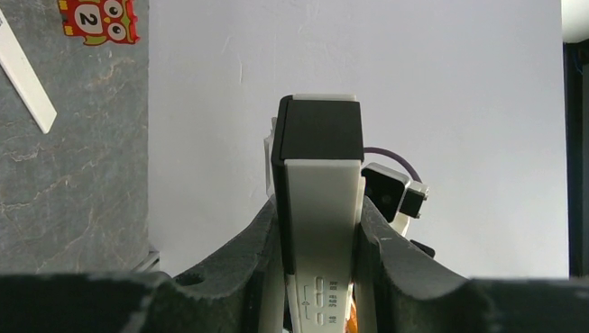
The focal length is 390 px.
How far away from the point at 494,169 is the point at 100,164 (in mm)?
784

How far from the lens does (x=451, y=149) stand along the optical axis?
847 mm

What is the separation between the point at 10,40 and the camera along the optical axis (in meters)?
0.323

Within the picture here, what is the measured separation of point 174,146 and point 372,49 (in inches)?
18.25

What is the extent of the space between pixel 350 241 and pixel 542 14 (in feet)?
3.306

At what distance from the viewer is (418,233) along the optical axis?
84.9 cm

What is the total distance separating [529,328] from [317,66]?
82.2cm

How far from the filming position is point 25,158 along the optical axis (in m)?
0.354

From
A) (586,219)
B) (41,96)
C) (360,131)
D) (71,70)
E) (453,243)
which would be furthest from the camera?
(586,219)

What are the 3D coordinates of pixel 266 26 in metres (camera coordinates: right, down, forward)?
(-0.057, -0.293, 0.810)

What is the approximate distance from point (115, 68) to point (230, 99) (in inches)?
10.68

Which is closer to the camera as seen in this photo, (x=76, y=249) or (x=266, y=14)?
(x=76, y=249)

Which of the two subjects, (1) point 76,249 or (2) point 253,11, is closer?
(1) point 76,249

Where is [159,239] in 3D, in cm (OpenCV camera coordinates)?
(-26.8, 14.6, 80.4)

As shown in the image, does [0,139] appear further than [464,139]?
No

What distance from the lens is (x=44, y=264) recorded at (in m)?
0.387

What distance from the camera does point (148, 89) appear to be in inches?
29.88

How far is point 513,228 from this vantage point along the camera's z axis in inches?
34.00

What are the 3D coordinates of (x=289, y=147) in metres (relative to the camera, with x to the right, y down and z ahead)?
(-0.001, -0.005, 0.096)

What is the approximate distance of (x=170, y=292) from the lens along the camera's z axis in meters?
0.041

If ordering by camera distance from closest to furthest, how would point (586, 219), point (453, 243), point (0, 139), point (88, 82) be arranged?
point (0, 139) → point (88, 82) → point (453, 243) → point (586, 219)

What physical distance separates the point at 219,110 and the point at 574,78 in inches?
87.33

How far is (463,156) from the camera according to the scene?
849mm
